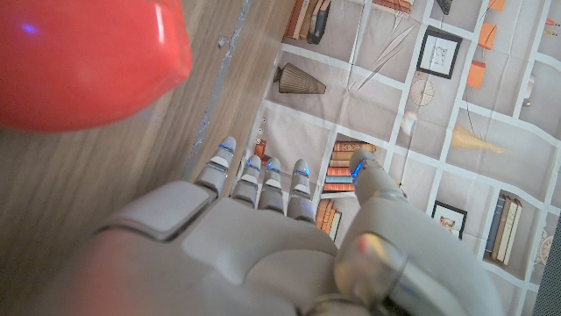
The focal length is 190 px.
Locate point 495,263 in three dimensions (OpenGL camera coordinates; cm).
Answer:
(55.4, -23.9, -51.0)

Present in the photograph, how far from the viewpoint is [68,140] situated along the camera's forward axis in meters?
0.092

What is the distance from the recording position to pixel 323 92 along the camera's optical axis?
0.494 meters

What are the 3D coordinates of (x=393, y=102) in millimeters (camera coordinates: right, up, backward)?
(280, 148, -499)

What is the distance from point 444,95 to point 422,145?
13.4 cm

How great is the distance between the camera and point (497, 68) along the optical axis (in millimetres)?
506

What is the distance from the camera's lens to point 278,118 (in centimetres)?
49.0

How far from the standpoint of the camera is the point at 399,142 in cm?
49.9

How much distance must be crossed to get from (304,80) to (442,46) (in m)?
0.367

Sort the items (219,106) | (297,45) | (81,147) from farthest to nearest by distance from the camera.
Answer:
1. (297,45)
2. (219,106)
3. (81,147)

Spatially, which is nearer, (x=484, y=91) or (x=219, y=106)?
(x=219, y=106)

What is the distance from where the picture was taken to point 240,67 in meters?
0.279

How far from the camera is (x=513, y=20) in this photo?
1.664ft

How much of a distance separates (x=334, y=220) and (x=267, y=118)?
293 mm

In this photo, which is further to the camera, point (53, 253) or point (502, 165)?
point (502, 165)

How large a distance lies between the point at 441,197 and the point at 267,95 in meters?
0.508

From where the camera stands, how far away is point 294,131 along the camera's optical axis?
0.491 metres

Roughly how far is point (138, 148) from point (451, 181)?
652mm

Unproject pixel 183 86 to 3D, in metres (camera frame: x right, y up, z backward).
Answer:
(-0.085, 0.061, -0.164)

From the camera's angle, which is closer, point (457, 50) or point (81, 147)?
point (81, 147)

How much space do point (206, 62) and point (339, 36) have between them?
0.435 metres

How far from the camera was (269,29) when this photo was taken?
360mm

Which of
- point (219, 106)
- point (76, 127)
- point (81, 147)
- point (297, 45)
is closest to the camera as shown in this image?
point (76, 127)
